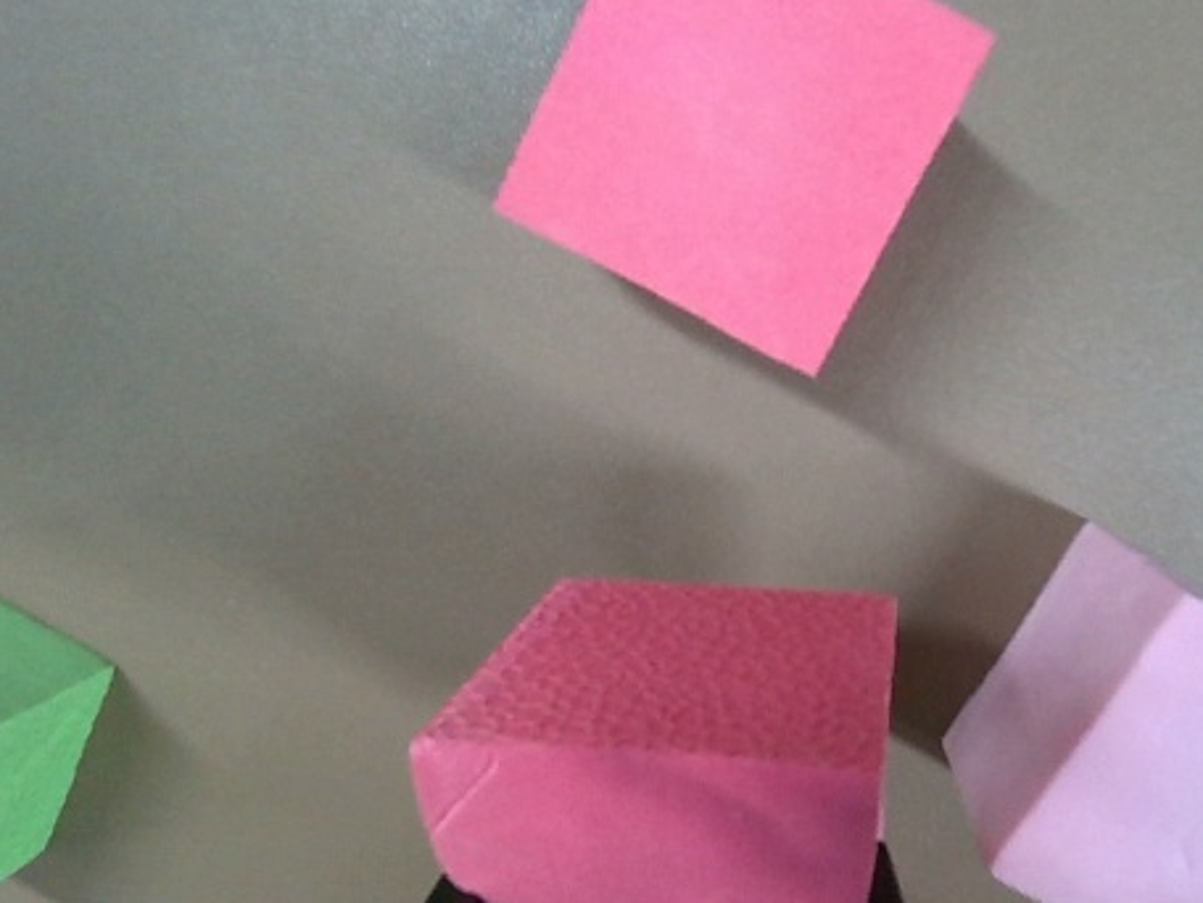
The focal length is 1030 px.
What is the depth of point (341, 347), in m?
0.232
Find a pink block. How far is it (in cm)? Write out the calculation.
Location: (750, 104)
Endpoints: (575, 31), (904, 206)
Apparent size = √((904 − 575)² + (206 − 31)²) = 373 px
Real size ≈ 5.8 cm
Distance = focal length × real size ÷ apparent size = 1030 × 5.8 ÷ 373 = 16.0 cm
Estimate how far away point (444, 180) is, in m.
0.222
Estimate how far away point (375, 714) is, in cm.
25.3
